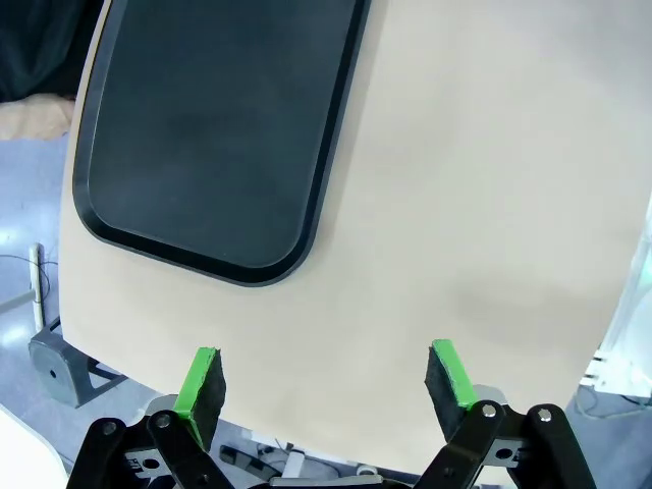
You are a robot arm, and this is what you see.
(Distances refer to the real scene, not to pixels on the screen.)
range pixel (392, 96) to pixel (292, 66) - 8.6 centimetres.
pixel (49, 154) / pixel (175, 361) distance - 156.5 centimetres.
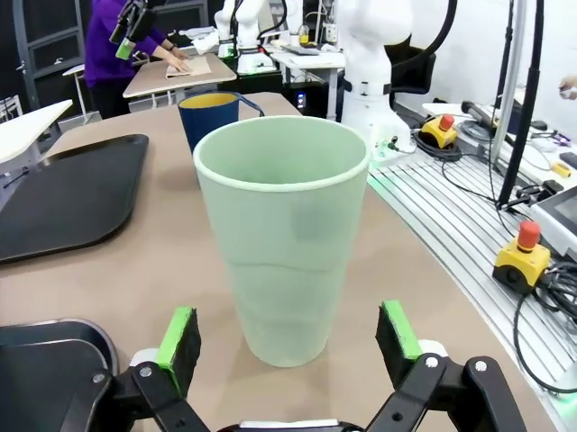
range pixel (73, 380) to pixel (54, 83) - 496.2 centimetres.
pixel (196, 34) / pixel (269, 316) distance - 411.3 centimetres.
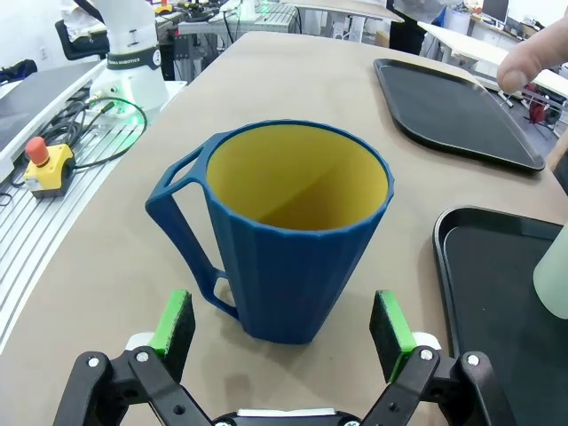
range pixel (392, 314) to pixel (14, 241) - 56.2 centimetres.
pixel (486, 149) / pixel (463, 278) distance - 25.8 centimetres.
